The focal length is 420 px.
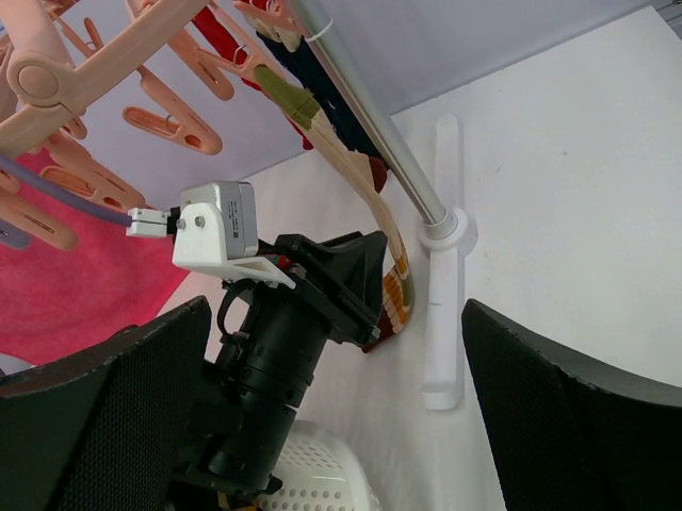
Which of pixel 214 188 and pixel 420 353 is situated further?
pixel 420 353

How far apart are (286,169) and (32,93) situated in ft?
1.764

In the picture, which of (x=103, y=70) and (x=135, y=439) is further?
(x=103, y=70)

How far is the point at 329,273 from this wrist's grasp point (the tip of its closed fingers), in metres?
0.118

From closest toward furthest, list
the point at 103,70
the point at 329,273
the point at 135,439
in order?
the point at 135,439
the point at 103,70
the point at 329,273

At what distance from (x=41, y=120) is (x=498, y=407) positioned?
22.0cm

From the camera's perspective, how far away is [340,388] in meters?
0.415

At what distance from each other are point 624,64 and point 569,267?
0.891ft

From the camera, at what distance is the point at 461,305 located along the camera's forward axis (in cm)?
39.0

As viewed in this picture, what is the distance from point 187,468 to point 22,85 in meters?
0.192

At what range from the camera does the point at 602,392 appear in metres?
0.068

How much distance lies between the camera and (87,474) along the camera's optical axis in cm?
7.7

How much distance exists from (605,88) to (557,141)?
0.083m

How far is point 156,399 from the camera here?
103 millimetres

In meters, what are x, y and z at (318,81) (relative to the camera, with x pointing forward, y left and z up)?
(0.305, 0.018, 0.128)

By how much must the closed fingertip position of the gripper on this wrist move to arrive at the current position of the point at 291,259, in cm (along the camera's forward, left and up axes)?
(10.3, 2.8, 1.6)

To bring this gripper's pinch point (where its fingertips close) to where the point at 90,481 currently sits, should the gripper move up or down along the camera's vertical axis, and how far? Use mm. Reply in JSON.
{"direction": "down", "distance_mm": 25}

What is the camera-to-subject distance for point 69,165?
221 millimetres

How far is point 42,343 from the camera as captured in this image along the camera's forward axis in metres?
0.583

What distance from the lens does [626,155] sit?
1.310ft

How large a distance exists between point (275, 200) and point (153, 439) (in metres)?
0.590

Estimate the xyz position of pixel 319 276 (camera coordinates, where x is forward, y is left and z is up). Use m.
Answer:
(0.264, 0.015, -0.013)

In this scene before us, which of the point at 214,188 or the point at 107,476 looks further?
the point at 214,188

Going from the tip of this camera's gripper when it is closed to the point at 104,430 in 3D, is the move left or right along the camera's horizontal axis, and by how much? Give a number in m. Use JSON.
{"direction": "left", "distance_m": 0.044}

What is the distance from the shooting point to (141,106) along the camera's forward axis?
27.49 inches

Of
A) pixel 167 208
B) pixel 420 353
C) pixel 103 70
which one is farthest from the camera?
pixel 167 208

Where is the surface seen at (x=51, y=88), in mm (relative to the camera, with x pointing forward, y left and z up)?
(182, 129, 74)
